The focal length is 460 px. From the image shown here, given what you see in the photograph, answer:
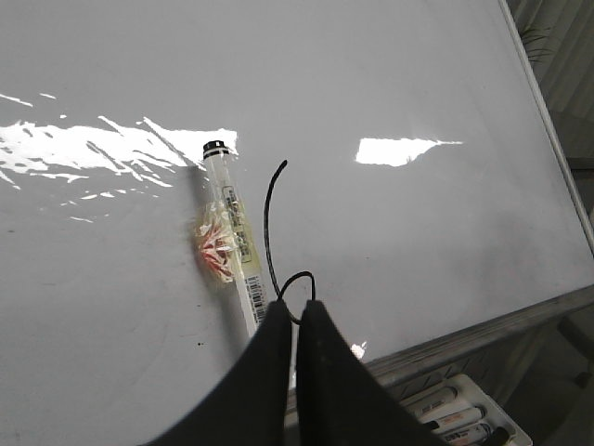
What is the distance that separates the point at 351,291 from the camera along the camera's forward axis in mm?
329

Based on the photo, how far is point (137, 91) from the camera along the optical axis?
0.274m

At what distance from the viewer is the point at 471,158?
1.579 ft

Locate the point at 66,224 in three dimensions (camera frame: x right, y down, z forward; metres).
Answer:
(-0.115, 0.010, 0.230)

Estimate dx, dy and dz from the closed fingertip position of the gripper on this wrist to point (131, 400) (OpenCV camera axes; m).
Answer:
(-0.080, 0.062, 0.107)

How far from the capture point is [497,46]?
59.5 centimetres

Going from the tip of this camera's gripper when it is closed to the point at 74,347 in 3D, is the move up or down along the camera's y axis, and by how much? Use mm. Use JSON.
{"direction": "down", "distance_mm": 34}

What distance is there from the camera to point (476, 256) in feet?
1.424

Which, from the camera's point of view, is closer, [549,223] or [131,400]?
[131,400]

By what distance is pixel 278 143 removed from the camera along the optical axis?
32.9 cm

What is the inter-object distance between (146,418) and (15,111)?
0.542ft

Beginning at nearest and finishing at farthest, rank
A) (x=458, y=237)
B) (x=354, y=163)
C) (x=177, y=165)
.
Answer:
(x=177, y=165)
(x=354, y=163)
(x=458, y=237)

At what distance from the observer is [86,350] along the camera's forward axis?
0.717ft

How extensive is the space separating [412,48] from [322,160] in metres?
0.201

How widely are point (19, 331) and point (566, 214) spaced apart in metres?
0.590

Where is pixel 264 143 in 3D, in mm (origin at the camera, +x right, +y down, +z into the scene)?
(-23, -43, 321)

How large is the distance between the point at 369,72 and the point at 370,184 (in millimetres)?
113

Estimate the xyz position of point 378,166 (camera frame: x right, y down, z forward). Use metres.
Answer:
(0.068, -0.032, 0.388)

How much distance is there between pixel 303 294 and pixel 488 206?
0.863 feet

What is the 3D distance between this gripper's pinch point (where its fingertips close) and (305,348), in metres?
0.018

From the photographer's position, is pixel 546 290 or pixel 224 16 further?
pixel 546 290

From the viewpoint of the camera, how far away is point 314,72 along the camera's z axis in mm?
374

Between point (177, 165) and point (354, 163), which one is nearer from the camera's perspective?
point (177, 165)

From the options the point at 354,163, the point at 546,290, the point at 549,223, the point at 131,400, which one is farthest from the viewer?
the point at 549,223

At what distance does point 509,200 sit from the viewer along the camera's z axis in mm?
502

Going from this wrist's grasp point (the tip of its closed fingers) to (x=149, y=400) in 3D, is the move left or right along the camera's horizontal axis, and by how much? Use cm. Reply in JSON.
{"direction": "left", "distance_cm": 7.2}

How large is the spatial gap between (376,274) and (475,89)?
0.975 feet
